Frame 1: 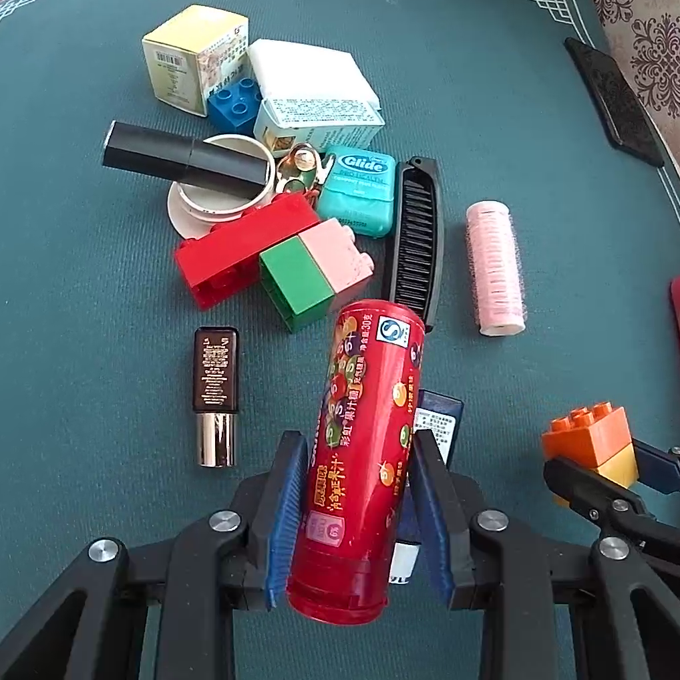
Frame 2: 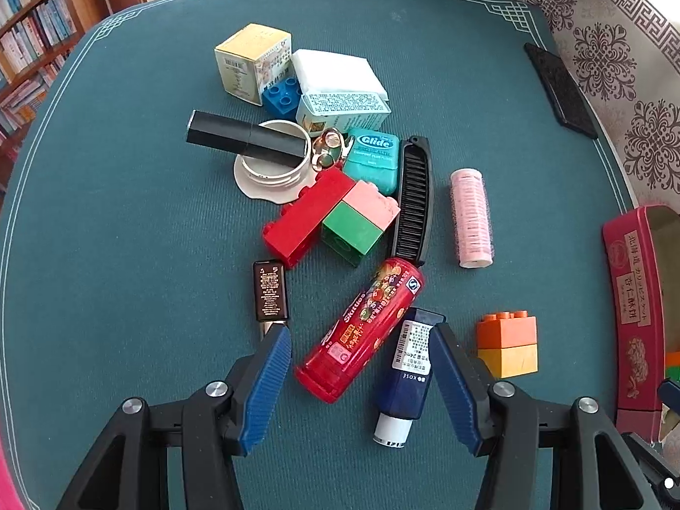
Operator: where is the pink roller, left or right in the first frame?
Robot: right
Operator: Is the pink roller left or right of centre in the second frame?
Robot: right
